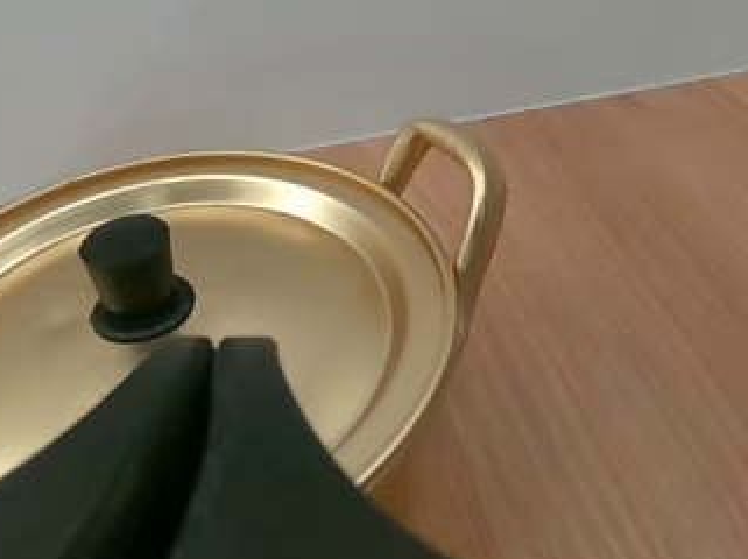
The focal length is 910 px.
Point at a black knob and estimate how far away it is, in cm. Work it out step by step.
Position in the image: (147, 299)
Edges: (127, 218), (148, 337)
Size in pixels = √((148 − 127)² + (337 − 218)²) = 121 px
True size ≈ 3.1 cm
Depth = focal length × true size / size in pixels = 910 × 3.1 / 121 = 23.3 cm
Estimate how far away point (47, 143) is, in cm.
43.3
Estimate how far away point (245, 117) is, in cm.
44.0
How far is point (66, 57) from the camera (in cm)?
41.3
